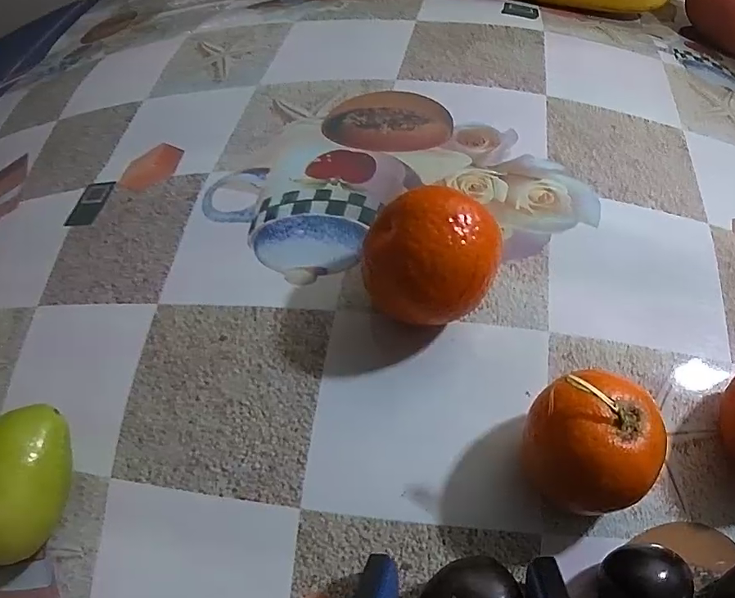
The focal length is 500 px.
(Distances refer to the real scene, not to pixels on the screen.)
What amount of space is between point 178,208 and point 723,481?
220 mm

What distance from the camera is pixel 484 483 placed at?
127 millimetres

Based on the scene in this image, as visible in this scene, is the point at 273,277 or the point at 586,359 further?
the point at 273,277

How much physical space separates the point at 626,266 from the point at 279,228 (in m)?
0.123

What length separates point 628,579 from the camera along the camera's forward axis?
3.67 inches

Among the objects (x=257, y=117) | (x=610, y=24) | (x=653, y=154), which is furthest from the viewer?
(x=610, y=24)

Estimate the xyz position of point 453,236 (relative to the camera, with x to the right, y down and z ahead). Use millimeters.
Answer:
(22, -17, 130)

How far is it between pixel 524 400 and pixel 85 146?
0.250 meters

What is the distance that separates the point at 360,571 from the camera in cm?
11.9

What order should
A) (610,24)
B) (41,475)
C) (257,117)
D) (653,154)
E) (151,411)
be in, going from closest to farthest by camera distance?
(41,475) < (151,411) < (653,154) < (257,117) < (610,24)

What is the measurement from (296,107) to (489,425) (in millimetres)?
164

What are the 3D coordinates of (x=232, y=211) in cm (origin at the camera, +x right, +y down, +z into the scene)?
(-5.2, -3.5, 18.9)

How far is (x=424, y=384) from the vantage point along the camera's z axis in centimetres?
14.5

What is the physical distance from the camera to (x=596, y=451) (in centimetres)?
9.9

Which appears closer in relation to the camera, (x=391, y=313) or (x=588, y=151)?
(x=391, y=313)

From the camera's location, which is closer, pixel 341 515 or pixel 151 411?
pixel 341 515

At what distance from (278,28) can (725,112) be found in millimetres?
245

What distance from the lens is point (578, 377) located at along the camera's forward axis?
0.113 metres

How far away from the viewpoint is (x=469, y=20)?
0.250 m

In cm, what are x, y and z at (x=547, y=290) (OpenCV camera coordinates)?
(5.8, -0.4, 15.7)

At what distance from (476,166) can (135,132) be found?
16.8cm

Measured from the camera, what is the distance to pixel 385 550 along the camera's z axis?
0.121m

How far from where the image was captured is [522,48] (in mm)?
232
